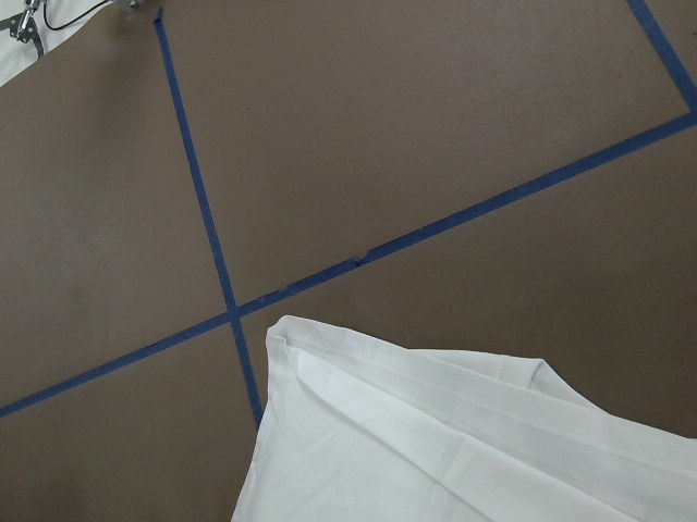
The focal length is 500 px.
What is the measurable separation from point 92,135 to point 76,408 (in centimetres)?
29.4

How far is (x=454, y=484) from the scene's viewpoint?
0.355 meters

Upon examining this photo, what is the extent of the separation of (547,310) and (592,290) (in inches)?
1.29

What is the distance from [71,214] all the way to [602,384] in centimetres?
53.7

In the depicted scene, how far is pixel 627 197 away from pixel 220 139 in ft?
1.174

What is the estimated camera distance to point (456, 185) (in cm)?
39.6

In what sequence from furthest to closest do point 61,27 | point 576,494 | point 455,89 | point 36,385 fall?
point 61,27, point 36,385, point 455,89, point 576,494

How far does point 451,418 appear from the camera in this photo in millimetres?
364

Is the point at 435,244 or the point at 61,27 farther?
the point at 61,27

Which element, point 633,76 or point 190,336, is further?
point 190,336

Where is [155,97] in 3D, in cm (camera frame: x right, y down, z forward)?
(-20.7, -17.3, 53.5)

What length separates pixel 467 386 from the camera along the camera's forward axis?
36.5cm

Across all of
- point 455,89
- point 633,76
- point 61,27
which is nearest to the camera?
point 633,76

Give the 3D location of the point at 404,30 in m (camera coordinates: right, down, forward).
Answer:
(0.048, -0.199, 0.438)

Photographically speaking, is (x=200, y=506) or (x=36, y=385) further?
(x=36, y=385)

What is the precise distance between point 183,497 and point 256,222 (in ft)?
0.817

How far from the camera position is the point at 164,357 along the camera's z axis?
0.470m

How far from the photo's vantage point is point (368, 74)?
1.457 ft

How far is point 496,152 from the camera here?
0.390m

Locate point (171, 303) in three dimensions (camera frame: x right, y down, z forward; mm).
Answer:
(-169, 42, 478)

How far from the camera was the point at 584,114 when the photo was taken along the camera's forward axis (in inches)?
14.58

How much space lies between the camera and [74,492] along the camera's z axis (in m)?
0.481

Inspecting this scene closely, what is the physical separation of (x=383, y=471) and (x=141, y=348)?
261 millimetres
